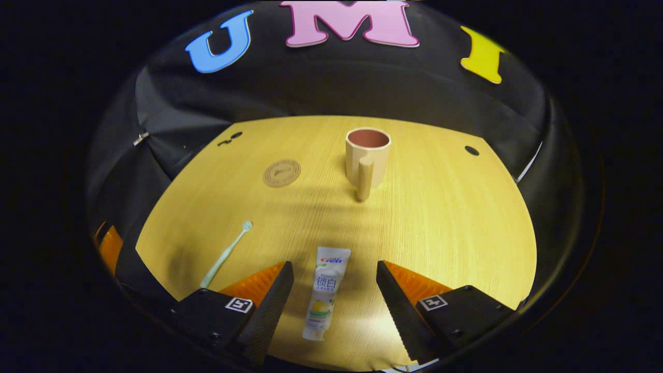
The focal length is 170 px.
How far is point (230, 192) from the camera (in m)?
0.342
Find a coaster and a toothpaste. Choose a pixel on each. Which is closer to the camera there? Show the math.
Coaster: at (280, 173), depth ≈ 36.9 cm
Toothpaste: at (326, 292), depth ≈ 18.4 cm
Comparison: 18.4 < 36.9
Closer to the camera: toothpaste
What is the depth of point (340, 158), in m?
0.387
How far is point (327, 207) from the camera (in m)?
0.293
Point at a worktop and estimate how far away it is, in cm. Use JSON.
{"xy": [445, 217], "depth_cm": 25.1}
